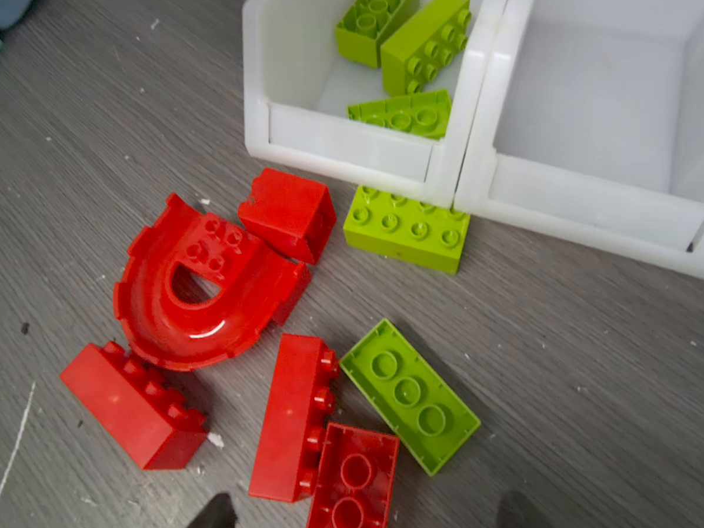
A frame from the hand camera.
Q: Would the lime green brick at column 385, row 4 need a longer hook than the red lego at column 118, row 387 to pull it in to the camera?
A: yes
Q: Is it correct to say that the lime green brick at column 385, row 4 sits farther from the camera than the block at column 424, row 411?
A: yes
Q: Scanning the photo bottom row first and moving up, which gets encountered later, the red lego at column 118, row 387 or the lime green brick at column 385, row 4?
A: the lime green brick
Q: Seen from the camera, does reaching the block at column 424, row 411 from its right put the hand between the red lego at column 118, row 387 and the block at column 424, row 411?
A: no
Q: Would the right arm have the shorter reach to the red lego at column 118, row 387, if arms stood at the photo's left and right edges?
A: no
